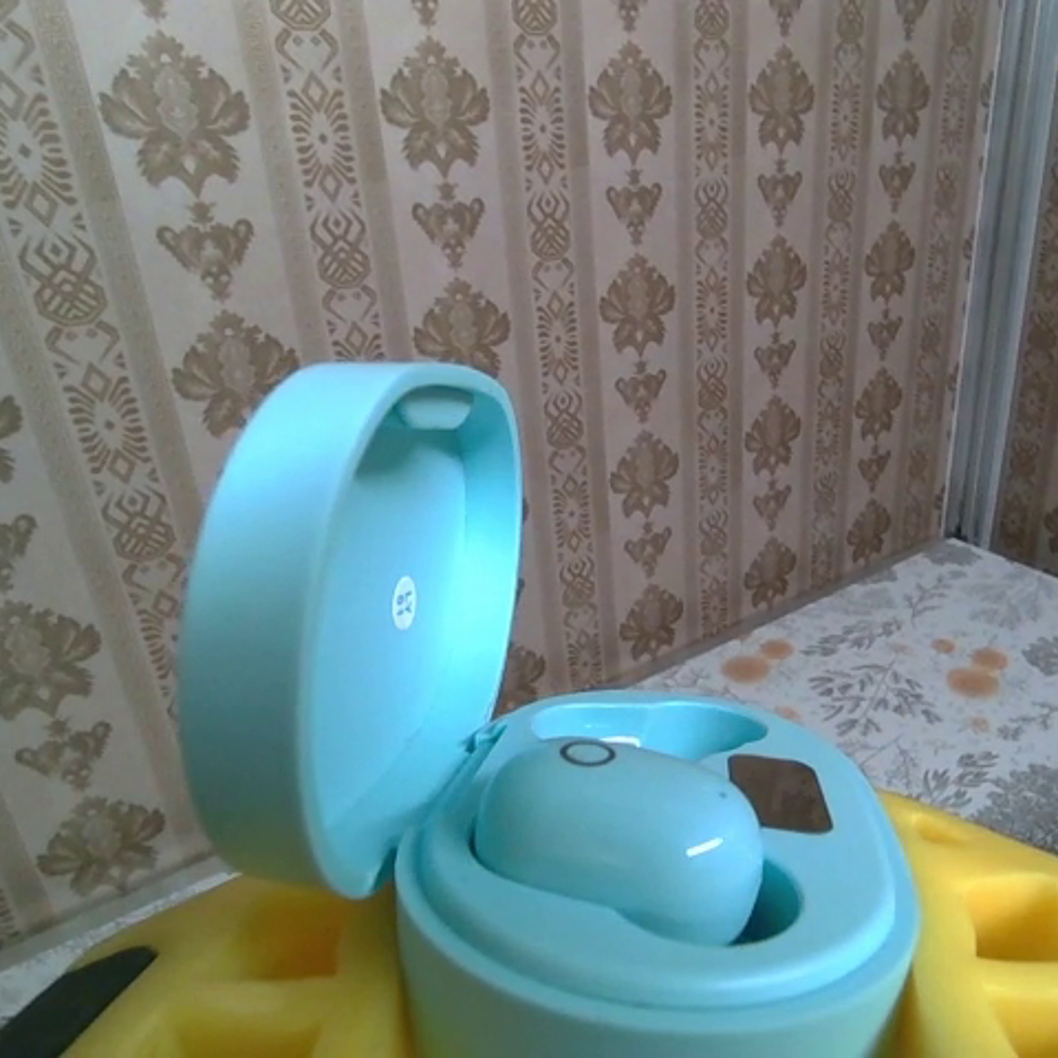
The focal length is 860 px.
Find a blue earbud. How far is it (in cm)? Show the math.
Location: (613, 825)
Endpoints: (489, 780), (758, 878)
Size in pixels = sqrt((758 - 489)^2 + (878 - 780)^2) = 286 px
Real size: about 2.0 cm
Distance = focal length * real size / size in pixels = 860 * 2.0 / 286 = 6.0 cm
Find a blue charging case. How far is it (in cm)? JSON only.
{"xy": [353, 574], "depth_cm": 7.1}
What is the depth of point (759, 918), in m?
0.06
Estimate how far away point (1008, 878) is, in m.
0.07
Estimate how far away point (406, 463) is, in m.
0.08
